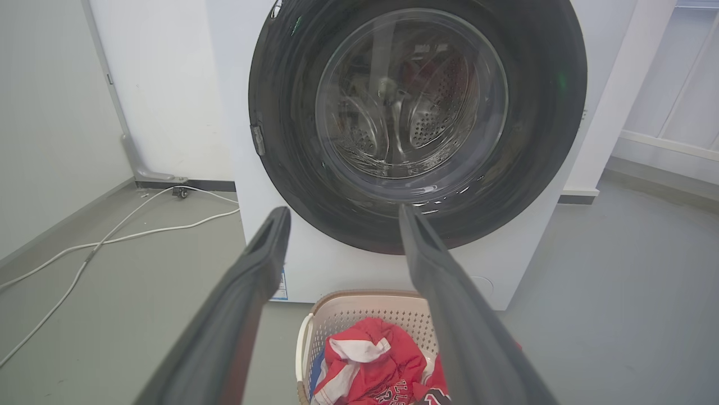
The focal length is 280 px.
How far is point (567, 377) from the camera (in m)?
0.553
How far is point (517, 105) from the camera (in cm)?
40.6
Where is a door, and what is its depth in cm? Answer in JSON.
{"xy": [550, 112], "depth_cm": 39.2}
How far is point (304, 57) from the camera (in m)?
0.389
